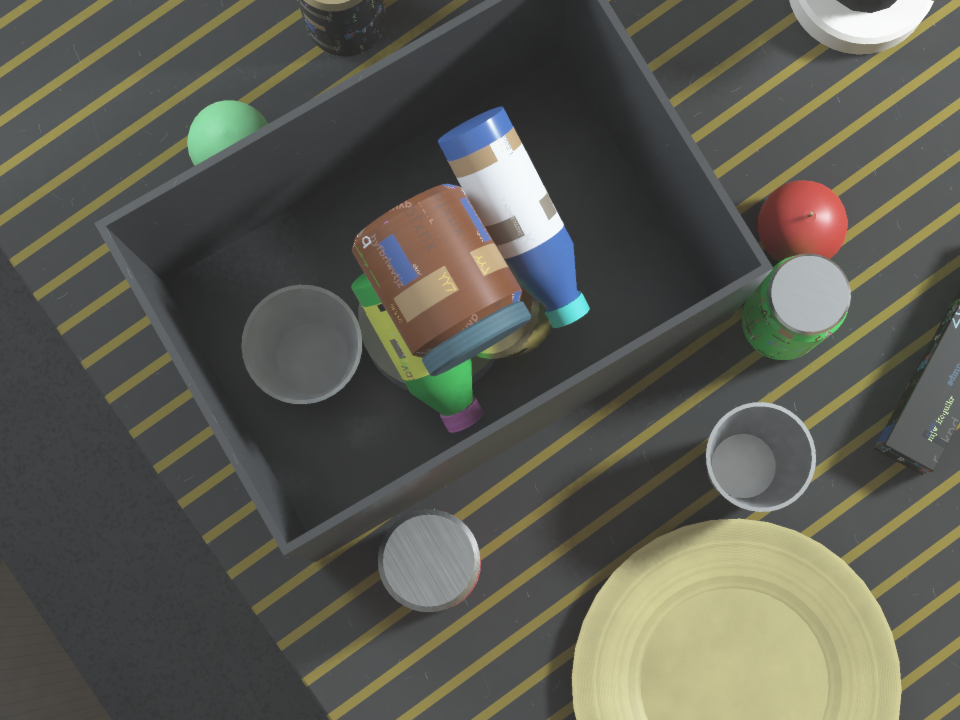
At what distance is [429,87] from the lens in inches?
52.59

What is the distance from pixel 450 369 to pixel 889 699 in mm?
425

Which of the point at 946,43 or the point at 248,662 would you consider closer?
the point at 946,43

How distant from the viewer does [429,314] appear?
47.27 inches

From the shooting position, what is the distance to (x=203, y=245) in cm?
139.7

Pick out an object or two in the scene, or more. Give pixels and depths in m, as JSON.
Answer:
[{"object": "jar", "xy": [441, 278], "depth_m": 1.197}]

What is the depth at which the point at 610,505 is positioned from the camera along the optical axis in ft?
4.62

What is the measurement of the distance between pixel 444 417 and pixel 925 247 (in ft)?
1.37

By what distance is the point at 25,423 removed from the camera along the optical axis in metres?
2.06

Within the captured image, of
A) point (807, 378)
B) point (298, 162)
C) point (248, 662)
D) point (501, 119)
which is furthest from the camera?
point (248, 662)

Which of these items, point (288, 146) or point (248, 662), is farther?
point (248, 662)

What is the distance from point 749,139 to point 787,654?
41.0cm

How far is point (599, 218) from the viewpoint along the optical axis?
1.44m

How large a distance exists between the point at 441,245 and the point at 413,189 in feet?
0.82

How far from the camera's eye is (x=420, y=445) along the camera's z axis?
1.41m

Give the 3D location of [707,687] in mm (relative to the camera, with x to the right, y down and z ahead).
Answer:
(176, 253, 1386)

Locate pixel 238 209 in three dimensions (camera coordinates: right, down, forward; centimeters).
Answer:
(-18.3, -11.4, 135.7)

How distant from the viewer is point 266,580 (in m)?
1.40
